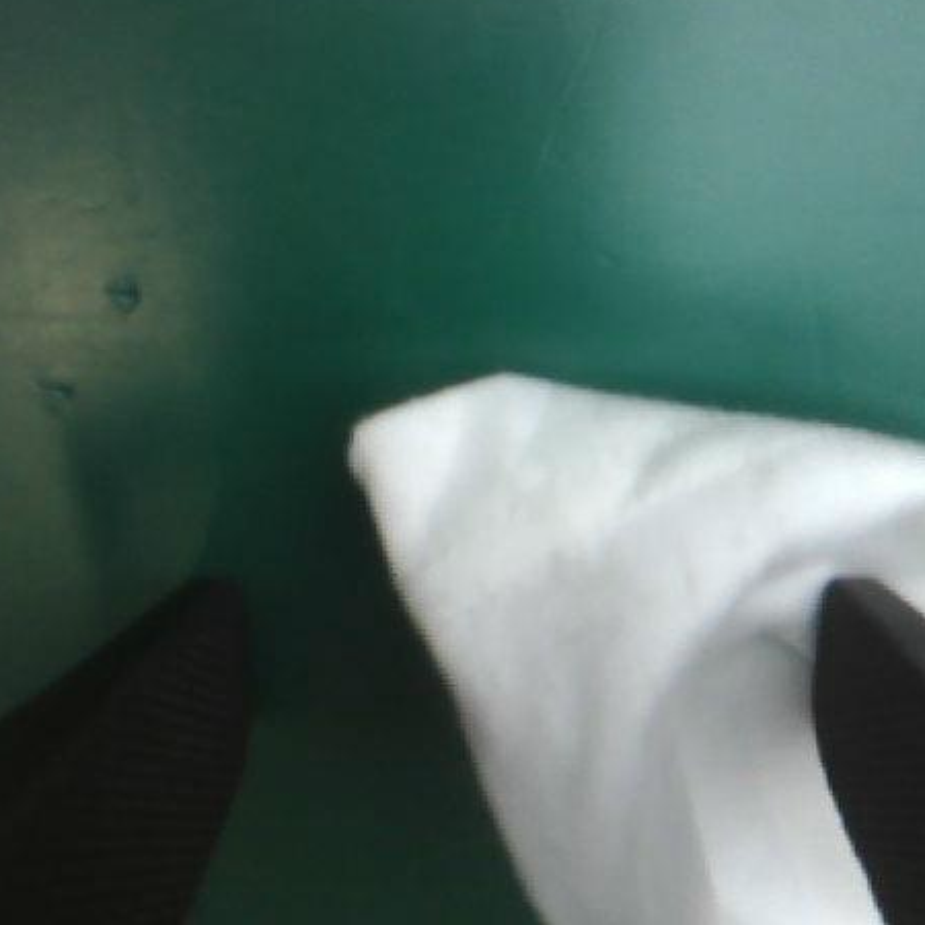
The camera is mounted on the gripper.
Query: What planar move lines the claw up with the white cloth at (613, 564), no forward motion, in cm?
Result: right 0.8 cm; up 1.2 cm
